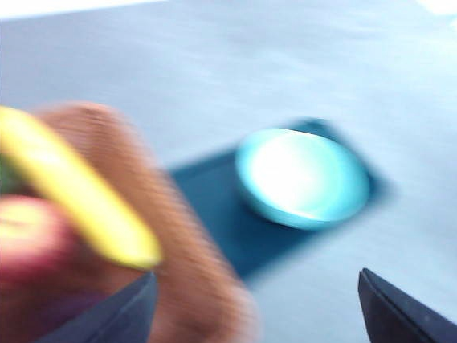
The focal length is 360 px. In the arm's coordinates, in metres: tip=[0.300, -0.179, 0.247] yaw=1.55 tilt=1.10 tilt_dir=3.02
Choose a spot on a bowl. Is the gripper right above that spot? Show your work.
Bowl: pixel (304, 179)
Going straight down, the gripper lands: below the picture
Error right in the picture ≈ 0.089 m
Error up in the picture ≈ 0.240 m
Picture right, in the arm's axes = (cos(yaw), sin(yaw)) = (cos(1.55), sin(1.55)) = (0.021, 1.000)
Picture up, in the arm's axes = (-sin(yaw), cos(yaw)) = (-1.000, 0.021)
Move = error right * picture right + error up * picture up = 0.089 * (0.021, 1.000) + 0.240 * (-1.000, 0.021) = (-0.238, 0.094) m
Target = tip + move = (0.300, -0.179) + (-0.238, 0.094) = (0.062, -0.085) m
Length of the move = sqrt((-0.238)^2 + 0.094^2) = 0.256 m
Lined up (within 0.02 m)? 0.256 >= 0.02, so no
